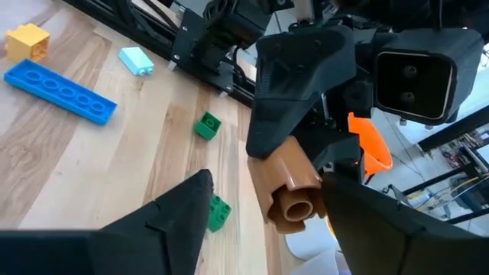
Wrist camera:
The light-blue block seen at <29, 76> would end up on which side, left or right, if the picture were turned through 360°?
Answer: left
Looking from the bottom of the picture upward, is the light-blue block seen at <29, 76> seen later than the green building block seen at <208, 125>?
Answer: yes
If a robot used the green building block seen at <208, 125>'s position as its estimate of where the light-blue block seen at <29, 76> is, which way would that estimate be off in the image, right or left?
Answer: right
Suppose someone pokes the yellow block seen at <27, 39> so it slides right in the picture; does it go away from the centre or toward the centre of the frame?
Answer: toward the centre
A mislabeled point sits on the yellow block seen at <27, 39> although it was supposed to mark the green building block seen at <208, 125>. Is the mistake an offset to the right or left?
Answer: left
